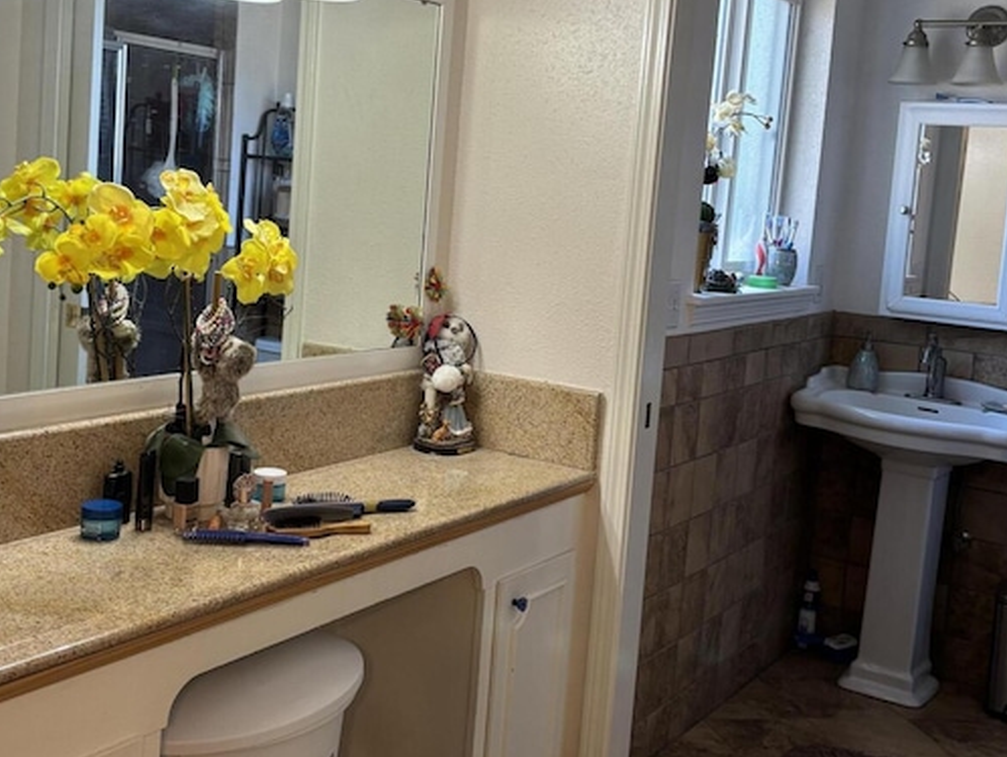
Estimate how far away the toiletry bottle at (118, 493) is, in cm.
214.3
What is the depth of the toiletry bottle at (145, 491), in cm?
215.6
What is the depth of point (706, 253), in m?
3.473
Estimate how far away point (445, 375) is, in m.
2.904
